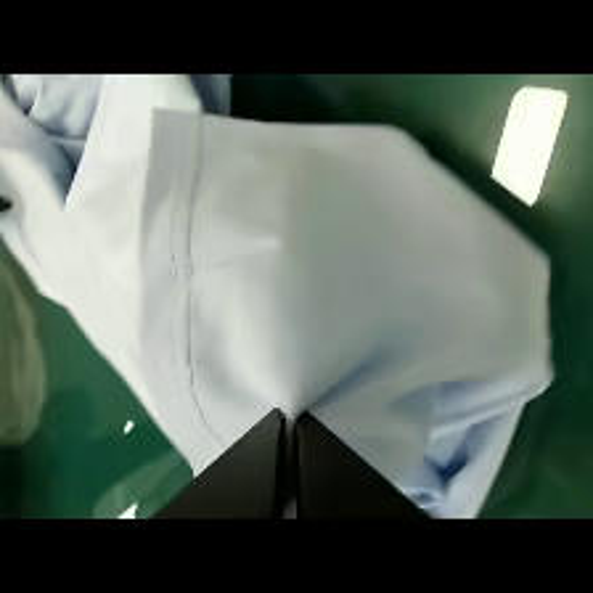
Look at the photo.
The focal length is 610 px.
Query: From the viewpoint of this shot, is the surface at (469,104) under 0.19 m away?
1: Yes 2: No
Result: 2: No
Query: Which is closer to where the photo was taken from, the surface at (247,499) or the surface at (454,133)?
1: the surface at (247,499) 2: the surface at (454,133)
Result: 1: the surface at (247,499)
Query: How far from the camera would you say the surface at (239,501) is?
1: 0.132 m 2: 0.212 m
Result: 1: 0.132 m
